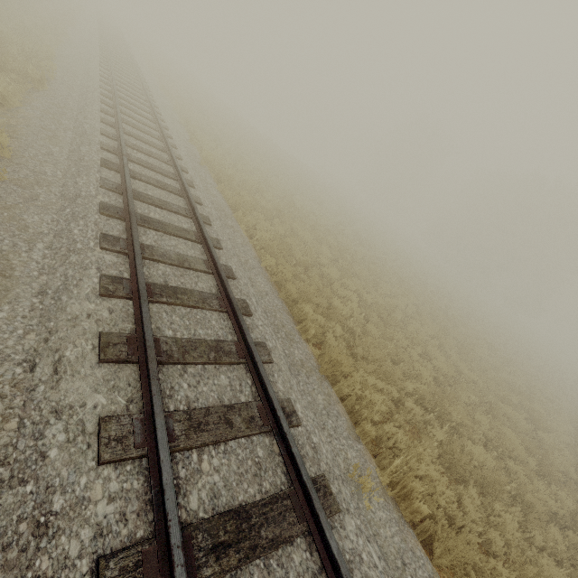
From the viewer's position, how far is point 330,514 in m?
3.35

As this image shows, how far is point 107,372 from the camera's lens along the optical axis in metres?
3.17

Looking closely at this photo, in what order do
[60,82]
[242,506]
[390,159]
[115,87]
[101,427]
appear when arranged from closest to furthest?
[101,427] < [242,506] < [60,82] < [115,87] < [390,159]

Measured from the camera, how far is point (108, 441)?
2.65 meters

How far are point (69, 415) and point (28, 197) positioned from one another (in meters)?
4.04

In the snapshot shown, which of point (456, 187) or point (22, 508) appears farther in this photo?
point (456, 187)

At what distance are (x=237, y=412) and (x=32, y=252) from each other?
355 centimetres

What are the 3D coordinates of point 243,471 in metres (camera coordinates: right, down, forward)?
(-0.51, 2.03, 3.21)

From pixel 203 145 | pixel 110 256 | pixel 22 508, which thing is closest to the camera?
pixel 22 508

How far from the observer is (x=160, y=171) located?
822cm

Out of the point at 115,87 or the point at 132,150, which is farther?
the point at 115,87

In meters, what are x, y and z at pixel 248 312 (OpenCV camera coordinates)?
(-0.76, 0.45, 5.46)

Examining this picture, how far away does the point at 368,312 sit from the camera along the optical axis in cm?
1055

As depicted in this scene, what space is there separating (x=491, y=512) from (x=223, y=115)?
34781mm

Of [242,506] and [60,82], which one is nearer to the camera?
[242,506]

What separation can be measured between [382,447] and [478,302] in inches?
1341

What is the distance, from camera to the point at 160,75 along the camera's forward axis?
25781 millimetres

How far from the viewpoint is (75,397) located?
283 centimetres

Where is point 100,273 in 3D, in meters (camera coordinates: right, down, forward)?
(-2.72, -0.23, 4.18)

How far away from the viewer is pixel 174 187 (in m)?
7.94

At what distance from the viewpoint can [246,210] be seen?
10406 millimetres
